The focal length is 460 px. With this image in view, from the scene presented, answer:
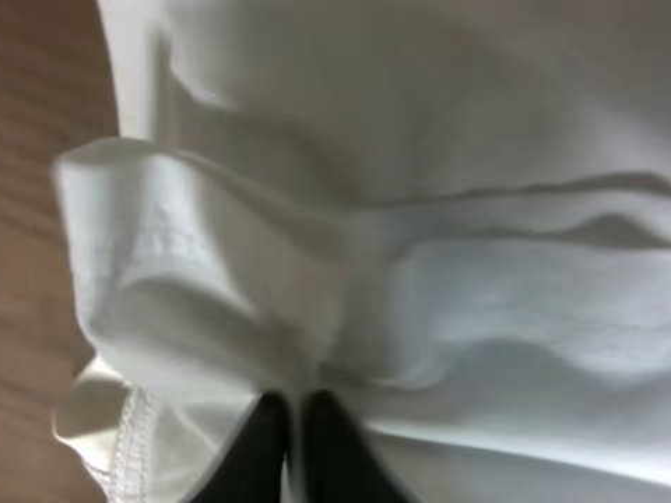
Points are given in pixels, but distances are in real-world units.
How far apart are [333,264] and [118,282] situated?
55 mm

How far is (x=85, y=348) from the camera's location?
0.431 feet

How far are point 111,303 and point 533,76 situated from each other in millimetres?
106

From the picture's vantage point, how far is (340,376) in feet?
0.368

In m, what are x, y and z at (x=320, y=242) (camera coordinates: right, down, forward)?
(-0.003, -0.002, 0.098)

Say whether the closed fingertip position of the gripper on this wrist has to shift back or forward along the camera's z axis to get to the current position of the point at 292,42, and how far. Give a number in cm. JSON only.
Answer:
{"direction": "back", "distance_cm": 1.7}

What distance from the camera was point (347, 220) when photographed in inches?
3.72

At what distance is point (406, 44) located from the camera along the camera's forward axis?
7.5cm

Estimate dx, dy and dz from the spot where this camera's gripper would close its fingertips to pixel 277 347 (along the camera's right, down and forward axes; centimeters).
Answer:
(-0.5, -1.1, 1.6)

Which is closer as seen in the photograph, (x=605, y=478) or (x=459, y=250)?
(x=459, y=250)

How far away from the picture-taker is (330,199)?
0.093 m

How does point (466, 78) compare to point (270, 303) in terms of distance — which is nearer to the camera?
point (466, 78)

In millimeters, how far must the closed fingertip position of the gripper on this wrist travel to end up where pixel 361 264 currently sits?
34

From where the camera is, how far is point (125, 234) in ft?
0.336

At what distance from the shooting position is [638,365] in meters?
0.101

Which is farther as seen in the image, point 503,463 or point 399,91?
point 503,463

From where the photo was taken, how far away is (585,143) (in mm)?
81

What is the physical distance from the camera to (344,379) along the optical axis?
0.369 ft

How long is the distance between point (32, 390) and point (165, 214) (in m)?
0.100

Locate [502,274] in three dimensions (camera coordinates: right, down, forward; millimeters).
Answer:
(33, 5, 94)

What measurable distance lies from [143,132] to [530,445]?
117 mm

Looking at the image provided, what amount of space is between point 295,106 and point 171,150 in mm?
28

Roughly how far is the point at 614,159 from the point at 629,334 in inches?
1.50

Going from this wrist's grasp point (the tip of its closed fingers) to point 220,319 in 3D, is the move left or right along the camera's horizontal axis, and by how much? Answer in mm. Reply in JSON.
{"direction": "left", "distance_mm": 19}

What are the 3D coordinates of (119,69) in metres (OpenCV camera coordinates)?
(-0.042, -0.035, 0.084)
